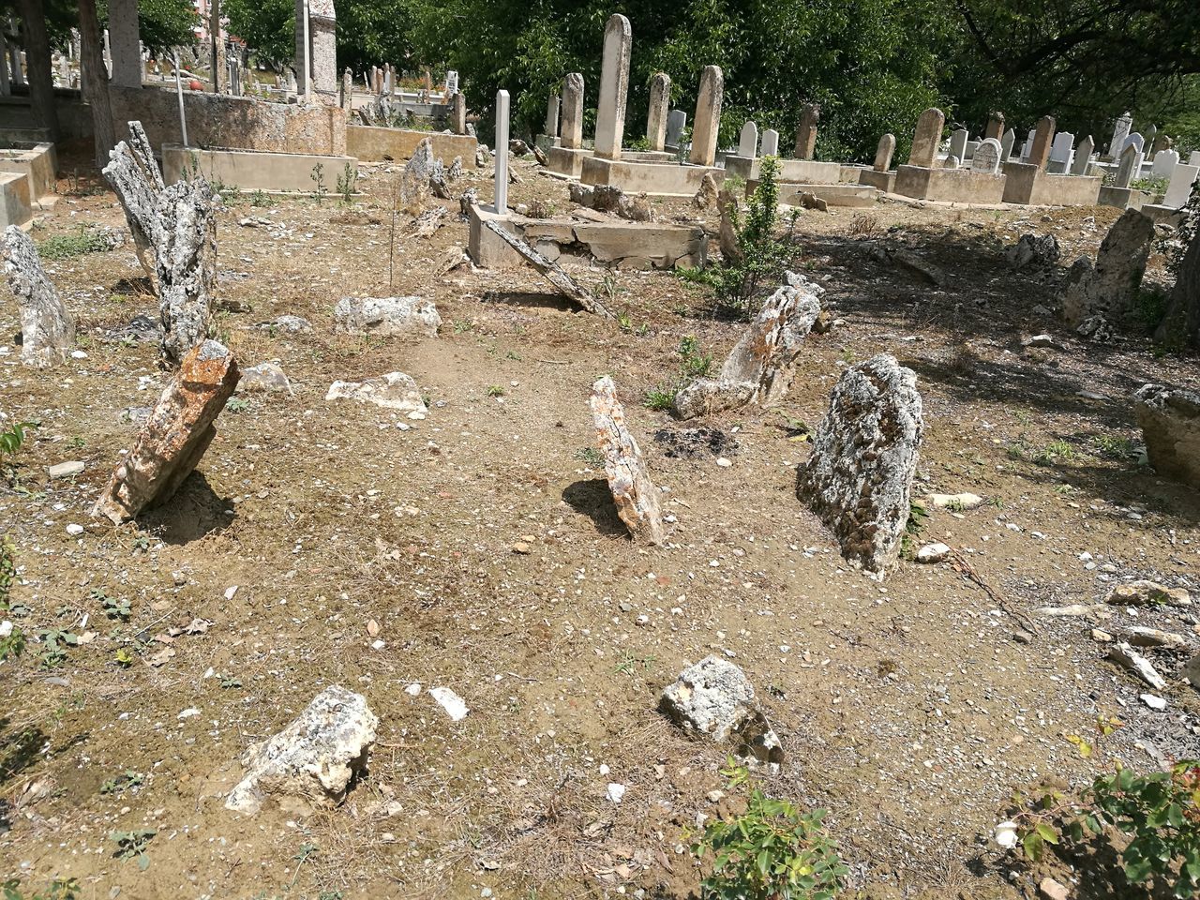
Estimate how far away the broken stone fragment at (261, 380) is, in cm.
587.1
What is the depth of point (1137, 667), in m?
3.812
